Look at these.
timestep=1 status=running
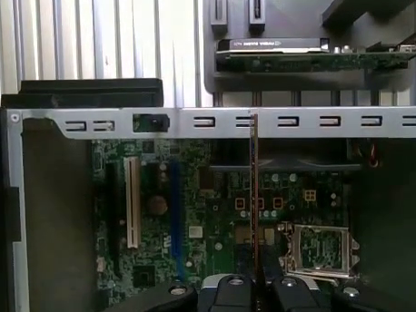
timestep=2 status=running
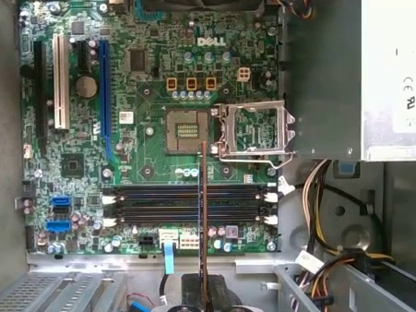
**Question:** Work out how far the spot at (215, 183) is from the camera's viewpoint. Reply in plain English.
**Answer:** I'd estimate 35.0 cm.

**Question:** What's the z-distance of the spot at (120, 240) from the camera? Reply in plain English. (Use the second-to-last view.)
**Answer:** It's 36.0 cm away.

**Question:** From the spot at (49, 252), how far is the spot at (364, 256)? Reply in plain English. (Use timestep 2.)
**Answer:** Best guess: 28.0 cm.

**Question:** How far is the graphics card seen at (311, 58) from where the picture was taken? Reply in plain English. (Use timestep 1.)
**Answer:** Maybe 28.1 cm.

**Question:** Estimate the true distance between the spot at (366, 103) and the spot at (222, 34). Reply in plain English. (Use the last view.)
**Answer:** Just about 17.6 cm.

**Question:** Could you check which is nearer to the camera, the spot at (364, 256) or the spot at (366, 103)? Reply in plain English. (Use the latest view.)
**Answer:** The spot at (366, 103) sits closer.

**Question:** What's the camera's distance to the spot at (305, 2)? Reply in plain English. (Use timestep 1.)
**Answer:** I'd say 33.7 cm.

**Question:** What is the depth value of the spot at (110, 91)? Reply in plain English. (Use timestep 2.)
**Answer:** The camera is 34.2 cm from the spot at (110, 91).

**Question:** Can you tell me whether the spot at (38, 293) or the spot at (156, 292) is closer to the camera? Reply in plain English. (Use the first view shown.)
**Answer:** The spot at (156, 292) sits closer.

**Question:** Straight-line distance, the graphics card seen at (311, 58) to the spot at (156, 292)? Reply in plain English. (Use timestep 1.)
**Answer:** ~23.0 cm

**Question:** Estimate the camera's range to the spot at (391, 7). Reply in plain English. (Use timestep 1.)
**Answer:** Roughly 32.0 cm.

